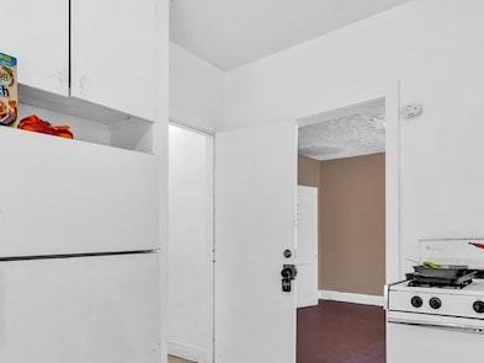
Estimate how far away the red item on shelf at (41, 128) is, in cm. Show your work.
Edges: (17, 123), (74, 134)
Physical span ~ 26.5 cm
Span in the image = sqrt((74 - 17)**2 + (134 - 123)**2) = 58 px
Focal length ~ 370 px
Distance = focal length * physical span / span in the image = 370 * 26.5 / 58 = 169.1 cm
